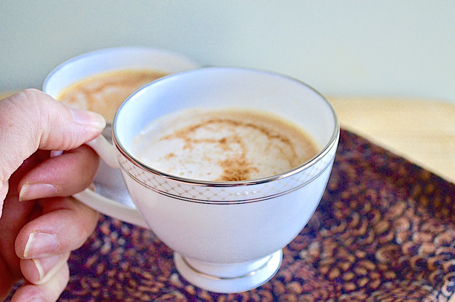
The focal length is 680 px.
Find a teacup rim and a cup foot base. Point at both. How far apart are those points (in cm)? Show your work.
Teacup rim: at (239, 182), depth: about 25.5 cm
Cup foot base: at (229, 281), depth: about 31.3 cm
Offset in the image plane: about 4.9 cm
Depth offset = 31.3 - 25.5 = 5.8 cm
Distance = sqrt(offset in the image plane^2 + depth offset^2) = sqrt(4.9^2 + 5.8^2) = 7.6 cm
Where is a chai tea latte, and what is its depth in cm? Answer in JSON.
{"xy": [223, 145], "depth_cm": 32.0}
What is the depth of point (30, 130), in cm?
28.6
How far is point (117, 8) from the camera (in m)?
0.422
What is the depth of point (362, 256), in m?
0.325
